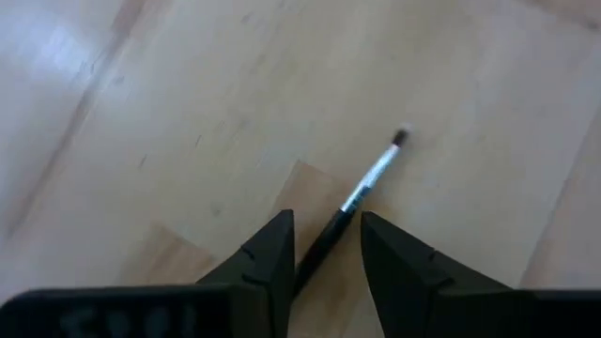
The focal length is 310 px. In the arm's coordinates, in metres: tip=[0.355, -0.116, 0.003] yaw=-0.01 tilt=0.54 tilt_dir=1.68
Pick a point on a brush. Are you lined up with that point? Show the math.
Brush: at (362, 192)
Where the gripper would land: (331, 224)
Offset right in the picture ≈ 0.011 m
Offset up in the picture ≈ 0.011 m
Picture right, in the arm's axes = (cos(yaw), sin(yaw)) = (cos(-0.01), sin(-0.01)) = (1.000, -0.010)
Picture up, in the arm's axes = (-sin(yaw), cos(yaw)) = (0.010, 1.000)
Move = offset right × picture right + offset up × picture up = 0.011 × (1.000, -0.010) + 0.011 × (0.010, 1.000) = (0.011, 0.011) m
Goal = tip + move = (0.355, -0.116) + (0.011, 0.011) = (0.366, -0.105) m
Distance to move = √(0.011² + 0.011²) = 0.016 m
Lined up (within 0.02 m)? 0.016 < 0.02, so yes
